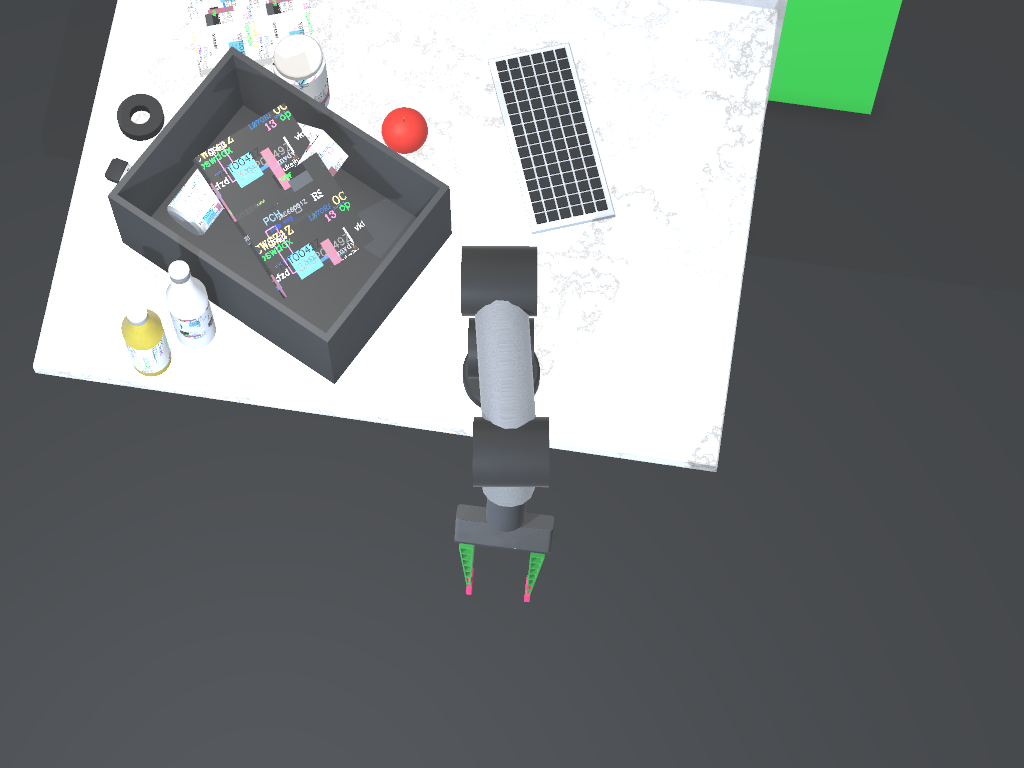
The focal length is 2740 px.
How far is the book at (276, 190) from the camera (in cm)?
396.0
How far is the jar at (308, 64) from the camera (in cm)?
413.9
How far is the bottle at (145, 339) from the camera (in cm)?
397.3
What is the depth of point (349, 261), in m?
4.146
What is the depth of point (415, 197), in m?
4.102
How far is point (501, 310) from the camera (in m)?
3.400
